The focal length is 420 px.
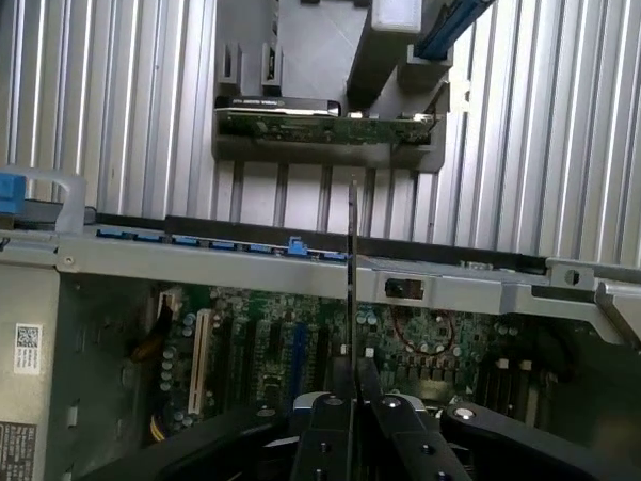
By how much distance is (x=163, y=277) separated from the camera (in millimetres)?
206

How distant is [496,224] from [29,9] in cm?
45.4

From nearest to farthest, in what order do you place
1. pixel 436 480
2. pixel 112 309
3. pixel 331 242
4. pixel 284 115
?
pixel 436 480 < pixel 112 309 < pixel 284 115 < pixel 331 242

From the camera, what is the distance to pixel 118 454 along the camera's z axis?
310mm

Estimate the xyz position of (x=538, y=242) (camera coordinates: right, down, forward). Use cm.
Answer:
(20.1, 0.2, 38.7)

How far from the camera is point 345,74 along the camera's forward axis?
1.210 ft

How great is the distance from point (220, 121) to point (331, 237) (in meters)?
0.13

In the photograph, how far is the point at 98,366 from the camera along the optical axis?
0.26 m

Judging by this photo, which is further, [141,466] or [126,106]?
[126,106]

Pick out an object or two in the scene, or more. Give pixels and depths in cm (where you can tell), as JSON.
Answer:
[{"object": "wider green expansion card", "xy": [330, 127], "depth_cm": 31.5}, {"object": "ram", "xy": [352, 265]}]

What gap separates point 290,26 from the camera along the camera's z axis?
36.6 cm

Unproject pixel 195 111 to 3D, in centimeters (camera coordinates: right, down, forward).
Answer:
(-11.1, -11.4, 37.3)

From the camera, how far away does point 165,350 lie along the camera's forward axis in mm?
353

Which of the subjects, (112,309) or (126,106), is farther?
(126,106)

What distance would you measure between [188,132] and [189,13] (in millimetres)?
105

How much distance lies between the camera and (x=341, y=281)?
210 mm

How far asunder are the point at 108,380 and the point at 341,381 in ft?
0.72

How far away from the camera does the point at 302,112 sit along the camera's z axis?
29.6 centimetres
